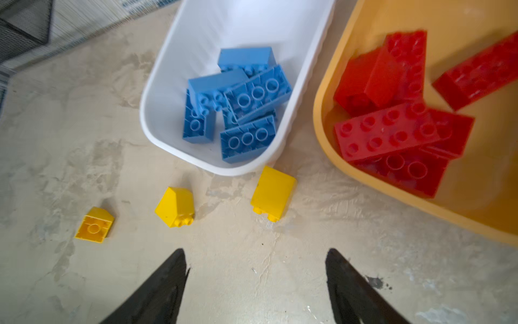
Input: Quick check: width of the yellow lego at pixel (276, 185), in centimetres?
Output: 3.3 centimetres
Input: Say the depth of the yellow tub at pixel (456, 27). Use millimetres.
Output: 175 millimetres
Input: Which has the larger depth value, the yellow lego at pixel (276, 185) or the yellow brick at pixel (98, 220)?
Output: The yellow brick
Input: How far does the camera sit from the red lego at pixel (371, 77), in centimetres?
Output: 14.0 centimetres
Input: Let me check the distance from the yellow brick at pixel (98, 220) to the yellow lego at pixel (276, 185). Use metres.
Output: 0.255 metres
